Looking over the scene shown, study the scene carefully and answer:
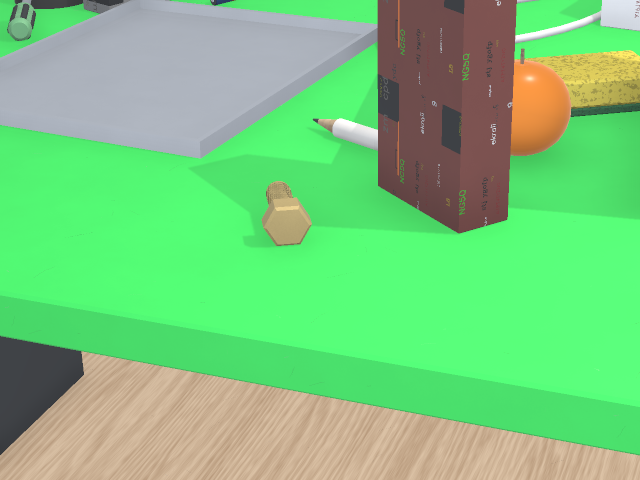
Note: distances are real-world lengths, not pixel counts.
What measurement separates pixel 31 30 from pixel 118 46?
0.088 metres

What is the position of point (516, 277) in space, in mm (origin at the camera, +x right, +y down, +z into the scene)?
(110, 21, 738)

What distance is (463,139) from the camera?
76.6cm

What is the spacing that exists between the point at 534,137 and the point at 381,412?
1.004 metres

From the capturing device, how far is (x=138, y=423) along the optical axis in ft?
5.955

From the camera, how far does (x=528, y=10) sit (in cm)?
123.4

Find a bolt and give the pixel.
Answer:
(285, 216)

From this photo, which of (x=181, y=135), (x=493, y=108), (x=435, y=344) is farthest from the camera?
(x=181, y=135)

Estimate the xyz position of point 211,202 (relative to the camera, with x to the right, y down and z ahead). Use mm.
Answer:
(-69, -24, 842)

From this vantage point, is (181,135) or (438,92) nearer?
(438,92)

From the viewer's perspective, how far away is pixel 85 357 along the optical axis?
198.2cm

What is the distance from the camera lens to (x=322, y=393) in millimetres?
682

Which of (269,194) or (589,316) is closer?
(589,316)

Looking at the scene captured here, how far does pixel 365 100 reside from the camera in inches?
39.90

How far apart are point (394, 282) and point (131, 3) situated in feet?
1.987

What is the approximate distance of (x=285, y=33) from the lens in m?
1.172

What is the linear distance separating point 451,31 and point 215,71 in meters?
0.367

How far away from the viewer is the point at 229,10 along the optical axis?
3.987ft
